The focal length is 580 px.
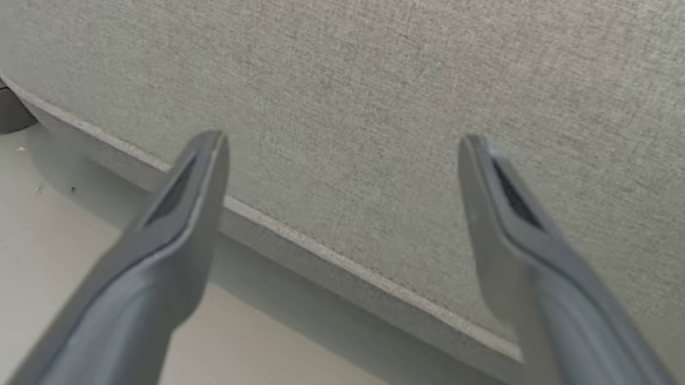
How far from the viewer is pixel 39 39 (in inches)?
13.34

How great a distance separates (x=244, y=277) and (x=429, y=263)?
194 millimetres

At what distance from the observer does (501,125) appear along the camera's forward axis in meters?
0.235

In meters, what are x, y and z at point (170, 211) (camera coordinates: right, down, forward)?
(-0.025, 0.003, 0.085)

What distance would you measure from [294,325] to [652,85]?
0.992 feet

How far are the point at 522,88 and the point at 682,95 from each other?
55mm

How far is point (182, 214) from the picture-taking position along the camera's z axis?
8.4cm

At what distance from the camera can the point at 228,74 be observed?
0.926 ft

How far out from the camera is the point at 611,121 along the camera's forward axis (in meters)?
0.218

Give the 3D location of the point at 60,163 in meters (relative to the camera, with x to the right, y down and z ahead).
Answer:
(-0.246, -0.025, 0.496)

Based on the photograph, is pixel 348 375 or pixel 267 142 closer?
pixel 267 142

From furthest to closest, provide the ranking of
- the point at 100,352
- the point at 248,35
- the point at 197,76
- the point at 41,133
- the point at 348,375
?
the point at 41,133 → the point at 348,375 → the point at 197,76 → the point at 248,35 → the point at 100,352

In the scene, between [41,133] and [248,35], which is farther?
[41,133]

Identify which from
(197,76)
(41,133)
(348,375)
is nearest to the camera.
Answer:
(197,76)

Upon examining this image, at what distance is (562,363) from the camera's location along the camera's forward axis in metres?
0.072

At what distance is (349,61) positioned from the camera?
9.77 inches

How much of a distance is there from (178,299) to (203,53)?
0.727 feet

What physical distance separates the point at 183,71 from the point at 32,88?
152 millimetres

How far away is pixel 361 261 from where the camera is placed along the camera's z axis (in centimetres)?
32.8

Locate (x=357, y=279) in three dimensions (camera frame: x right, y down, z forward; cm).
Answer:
(0.9, 5.0, 34.6)

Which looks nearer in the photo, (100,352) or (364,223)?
(100,352)

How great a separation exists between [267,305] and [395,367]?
0.102 metres

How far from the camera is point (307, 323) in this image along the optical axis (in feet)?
1.437
